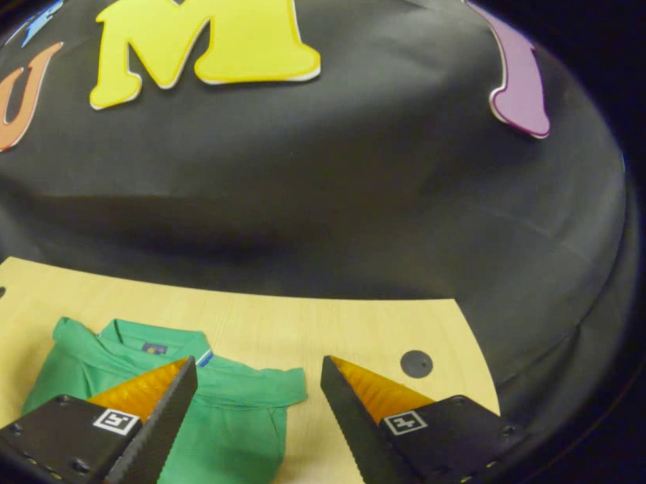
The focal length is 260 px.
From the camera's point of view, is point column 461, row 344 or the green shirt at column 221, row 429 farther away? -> point column 461, row 344
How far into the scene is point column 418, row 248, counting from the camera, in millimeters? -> about 387 millimeters
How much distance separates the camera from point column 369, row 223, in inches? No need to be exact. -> about 14 inches
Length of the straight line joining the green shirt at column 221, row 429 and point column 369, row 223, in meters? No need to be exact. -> about 0.35 meters
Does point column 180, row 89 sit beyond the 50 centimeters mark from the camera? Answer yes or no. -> no
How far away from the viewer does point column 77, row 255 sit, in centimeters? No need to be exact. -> about 36 centimeters
